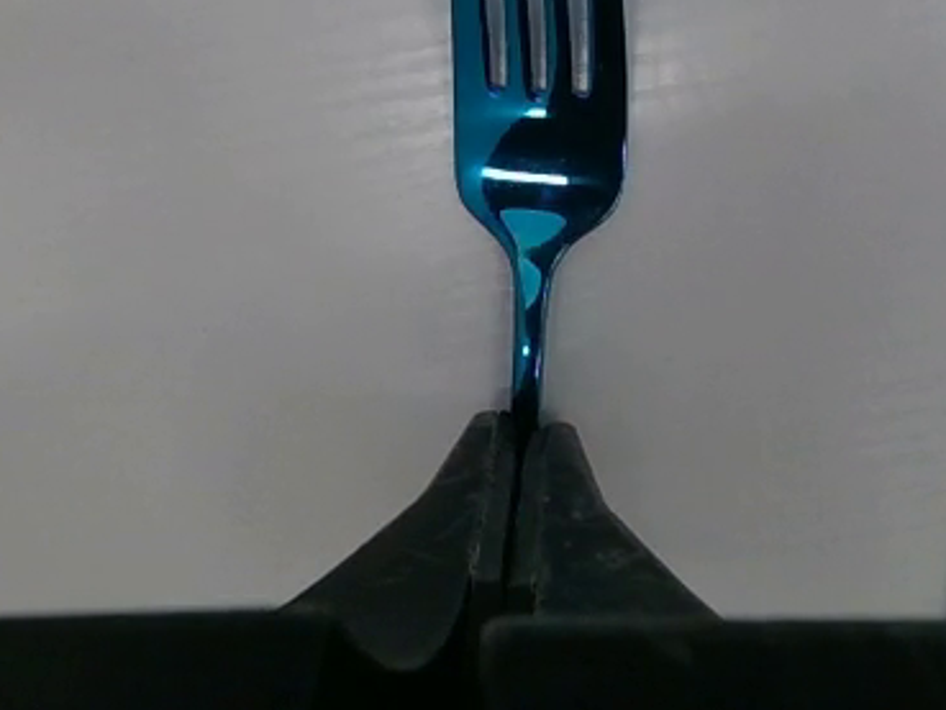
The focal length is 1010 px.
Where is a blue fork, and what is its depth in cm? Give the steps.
Position in the image: (537, 139)
Edges: (456, 113), (627, 108)
Size in pixels = √((627 − 456)² + (113 − 108)²) = 171 px
Real size ≈ 2.3 cm
Depth = focal length × real size / size in pixels = 1010 × 2.3 / 171 = 13.6 cm
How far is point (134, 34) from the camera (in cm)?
14.1
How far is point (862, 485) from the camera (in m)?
0.145
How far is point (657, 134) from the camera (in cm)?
13.5
